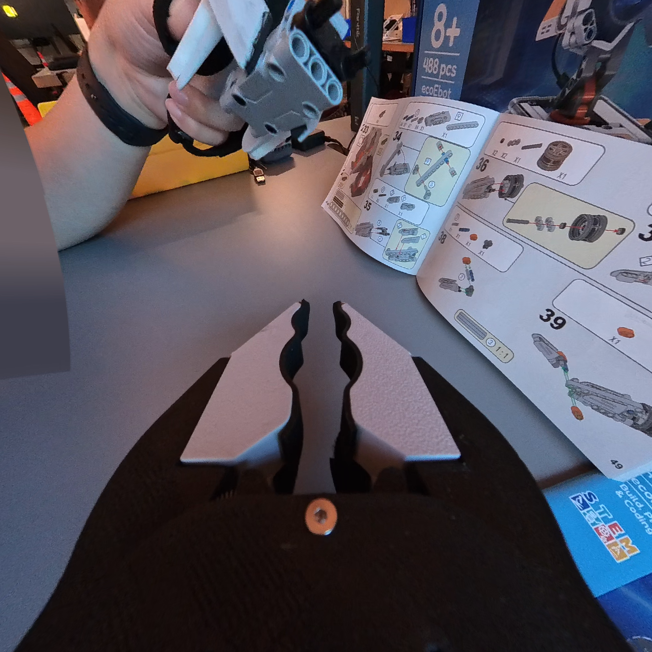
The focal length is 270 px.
1. Between the spot at [287, 370] and the spot at [568, 289], which is further from where the shot was taken?
The spot at [568, 289]
2. what depth is the spot at [365, 227] at
Roughly is fine. Write numbers in words.
Twenty-six centimetres
3. How far does the camera sit from the spot at [13, 3]? Roughly is fine. Write numbers in words.
Three hundred eighty-one centimetres
4. What depth does the camera see the spot at [353, 469] at? Roughly is fine. Write numbers in words.
Fifteen centimetres
5. What's the as-the-crow-flies distance from the spot at [568, 289] to the spot at [353, 469]? Roughly is fine. Write numbers in words.
Fifteen centimetres
6. Looking at this photo, is the spot at [104, 309] or the spot at [617, 612] farther from where the picture was taken?
The spot at [104, 309]
